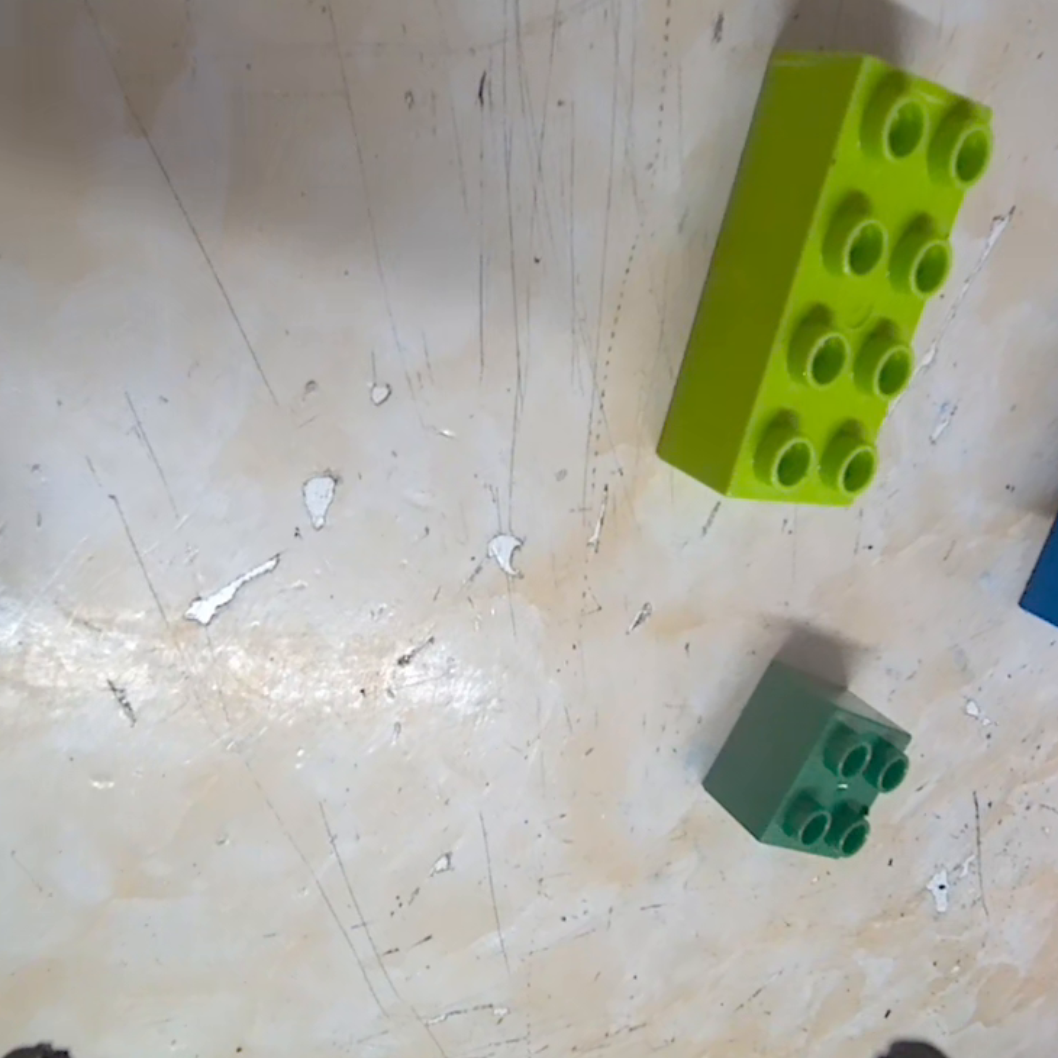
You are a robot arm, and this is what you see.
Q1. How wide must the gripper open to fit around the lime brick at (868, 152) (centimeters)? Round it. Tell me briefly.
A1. The lime brick at (868, 152) has a width of 4 centimeters.

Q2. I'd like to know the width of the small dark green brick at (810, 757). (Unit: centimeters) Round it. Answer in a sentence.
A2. Measured across, the small dark green brick at (810, 757) comes to 3 centimeters.

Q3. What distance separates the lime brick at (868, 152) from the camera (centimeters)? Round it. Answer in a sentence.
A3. The estimated depth of the lime brick at (868, 152) from the camera is 14 centimeters.

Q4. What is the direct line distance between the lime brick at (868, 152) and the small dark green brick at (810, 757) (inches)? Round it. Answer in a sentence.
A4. The 3D distance between the lime brick at (868, 152) and the small dark green brick at (810, 757) comes to 4 inches.

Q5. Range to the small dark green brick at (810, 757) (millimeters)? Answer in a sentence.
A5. Looking through the camera, the small dark green brick at (810, 757) is about 200 millimeters away.

